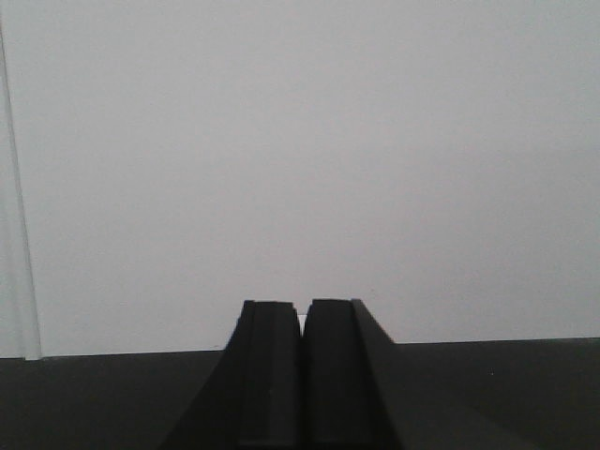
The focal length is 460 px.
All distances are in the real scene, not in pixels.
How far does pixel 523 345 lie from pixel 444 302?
0.518ft

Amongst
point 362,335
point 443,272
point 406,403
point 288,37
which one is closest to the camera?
point 406,403

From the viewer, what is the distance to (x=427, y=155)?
861mm

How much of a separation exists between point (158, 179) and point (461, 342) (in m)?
0.65

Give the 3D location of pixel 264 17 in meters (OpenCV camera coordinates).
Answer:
(-0.059, -0.341, 0.824)

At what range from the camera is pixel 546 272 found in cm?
89.3

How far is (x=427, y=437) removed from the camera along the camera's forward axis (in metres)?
0.06

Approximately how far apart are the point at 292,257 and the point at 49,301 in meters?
0.47

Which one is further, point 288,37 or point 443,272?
point 443,272

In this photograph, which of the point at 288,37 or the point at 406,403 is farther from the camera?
the point at 288,37

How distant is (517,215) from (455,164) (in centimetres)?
15.3

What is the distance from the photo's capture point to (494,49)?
0.83 meters

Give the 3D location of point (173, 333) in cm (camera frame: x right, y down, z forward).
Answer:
(-24.4, 24.2, 91.2)

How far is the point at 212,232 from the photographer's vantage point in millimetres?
882

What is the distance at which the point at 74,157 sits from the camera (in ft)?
2.82

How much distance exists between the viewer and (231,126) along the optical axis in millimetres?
854

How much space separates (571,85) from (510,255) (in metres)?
0.33

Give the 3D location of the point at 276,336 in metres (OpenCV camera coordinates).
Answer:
(-0.005, 0.026, 0.095)

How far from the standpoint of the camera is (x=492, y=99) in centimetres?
84.6

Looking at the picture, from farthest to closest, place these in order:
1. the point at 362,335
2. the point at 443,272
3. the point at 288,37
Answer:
the point at 443,272
the point at 288,37
the point at 362,335

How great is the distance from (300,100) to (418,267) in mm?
388

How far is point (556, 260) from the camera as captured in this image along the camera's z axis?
889mm

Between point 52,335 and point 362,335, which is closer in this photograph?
point 362,335
